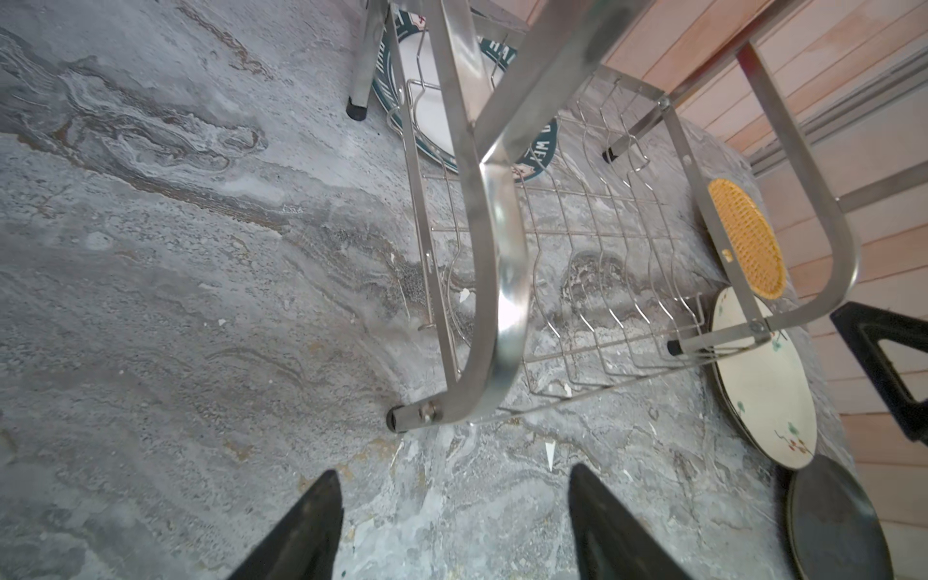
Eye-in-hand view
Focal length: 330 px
To grasp the dish rack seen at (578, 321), the jaws have to slide right.
Along the tool axis, the dish rack sits beyond the tool tip by 200 mm.
